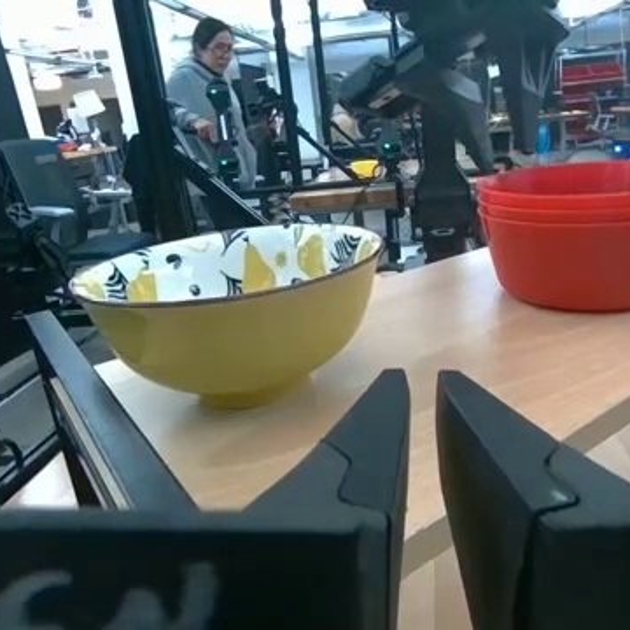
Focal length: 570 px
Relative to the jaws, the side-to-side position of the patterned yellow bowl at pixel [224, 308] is 5.4 cm left.
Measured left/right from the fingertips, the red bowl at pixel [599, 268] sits 9.6 cm right.
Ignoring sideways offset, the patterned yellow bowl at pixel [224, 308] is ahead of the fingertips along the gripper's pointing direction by 6.4 cm.
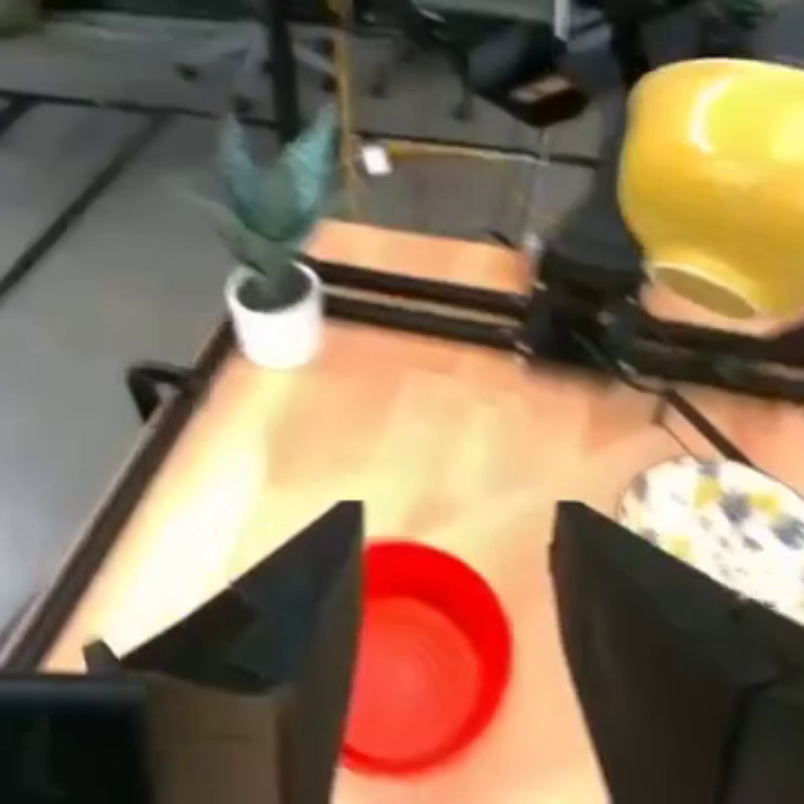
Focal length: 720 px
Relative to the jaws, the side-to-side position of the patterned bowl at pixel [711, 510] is 19.3 cm right.
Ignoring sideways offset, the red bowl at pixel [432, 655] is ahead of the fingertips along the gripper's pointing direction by 23.3 cm.
